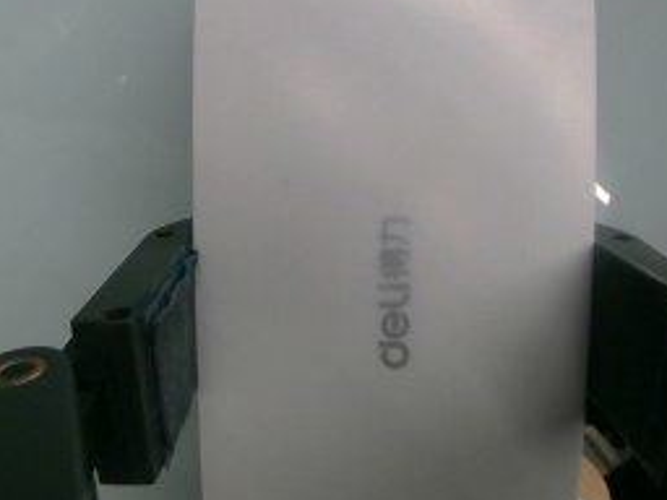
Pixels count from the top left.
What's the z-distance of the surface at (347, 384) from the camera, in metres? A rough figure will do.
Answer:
approximately 0.09 metres
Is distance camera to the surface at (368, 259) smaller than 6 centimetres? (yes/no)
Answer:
no
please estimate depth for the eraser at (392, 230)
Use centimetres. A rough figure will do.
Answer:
approximately 9 centimetres
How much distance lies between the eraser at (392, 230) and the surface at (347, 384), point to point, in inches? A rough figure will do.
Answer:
approximately 1 inch
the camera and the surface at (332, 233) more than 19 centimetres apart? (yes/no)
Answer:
no
